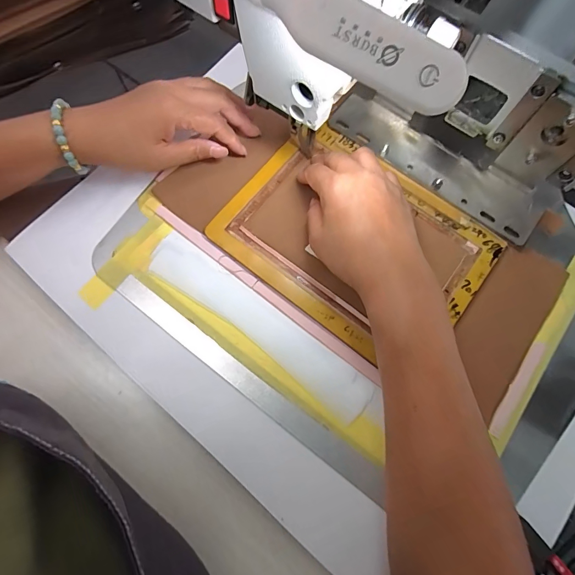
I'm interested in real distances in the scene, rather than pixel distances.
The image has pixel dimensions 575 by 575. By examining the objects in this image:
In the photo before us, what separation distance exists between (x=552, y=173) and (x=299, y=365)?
279mm

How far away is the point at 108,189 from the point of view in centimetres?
35.6

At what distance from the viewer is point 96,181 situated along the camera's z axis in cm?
35.9

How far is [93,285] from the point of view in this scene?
0.32m

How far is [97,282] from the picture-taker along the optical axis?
1.059 feet

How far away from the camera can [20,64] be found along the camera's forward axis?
0.43 m

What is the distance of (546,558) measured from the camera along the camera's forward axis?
266 mm

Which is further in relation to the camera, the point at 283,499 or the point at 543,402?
the point at 543,402

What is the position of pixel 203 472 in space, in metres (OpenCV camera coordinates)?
(-0.068, 0.150, 0.294)

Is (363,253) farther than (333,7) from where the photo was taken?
Yes

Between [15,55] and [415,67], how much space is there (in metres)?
0.48

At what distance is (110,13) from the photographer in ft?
1.45

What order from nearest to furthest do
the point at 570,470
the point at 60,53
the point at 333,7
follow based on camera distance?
the point at 333,7 → the point at 570,470 → the point at 60,53

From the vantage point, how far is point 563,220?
34.9cm

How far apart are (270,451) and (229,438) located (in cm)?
3.5

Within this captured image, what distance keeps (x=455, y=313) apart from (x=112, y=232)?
1.051 ft

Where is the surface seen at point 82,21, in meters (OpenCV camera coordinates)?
(-0.244, -0.317, 0.433)

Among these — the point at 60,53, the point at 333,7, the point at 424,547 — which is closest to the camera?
the point at 333,7

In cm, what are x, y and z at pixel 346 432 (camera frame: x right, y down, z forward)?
(4.7, 11.6, 29.0)

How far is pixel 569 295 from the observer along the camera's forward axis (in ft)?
1.09

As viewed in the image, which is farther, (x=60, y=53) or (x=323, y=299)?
(x=60, y=53)

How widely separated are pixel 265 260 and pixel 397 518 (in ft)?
0.71

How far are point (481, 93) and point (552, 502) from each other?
359 millimetres
